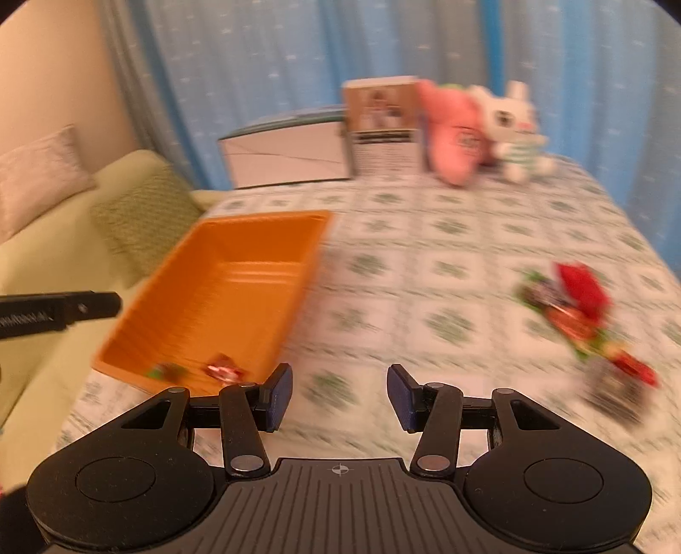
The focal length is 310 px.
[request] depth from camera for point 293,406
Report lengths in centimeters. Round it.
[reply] Close to 27 cm.
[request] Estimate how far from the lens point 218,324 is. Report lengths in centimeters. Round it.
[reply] About 37 cm.
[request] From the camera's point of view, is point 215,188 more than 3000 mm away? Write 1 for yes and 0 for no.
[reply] 0
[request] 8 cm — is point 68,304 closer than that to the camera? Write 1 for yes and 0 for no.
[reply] 0
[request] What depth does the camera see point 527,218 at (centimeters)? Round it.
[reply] Approximately 40 cm.
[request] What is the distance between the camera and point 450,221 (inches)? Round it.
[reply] 17 in.
